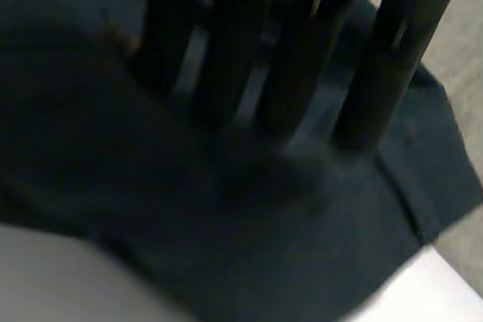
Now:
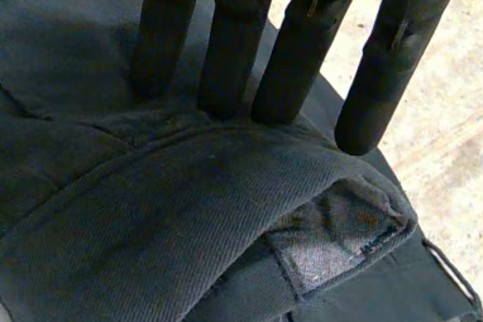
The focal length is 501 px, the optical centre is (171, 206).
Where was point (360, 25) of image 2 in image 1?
hidden
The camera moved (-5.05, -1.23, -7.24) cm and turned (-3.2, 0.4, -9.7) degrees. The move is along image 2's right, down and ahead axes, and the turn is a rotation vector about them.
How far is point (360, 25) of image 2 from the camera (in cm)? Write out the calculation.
In image 1: hidden, so can't triangulate
Depth ≈ 69.9 cm
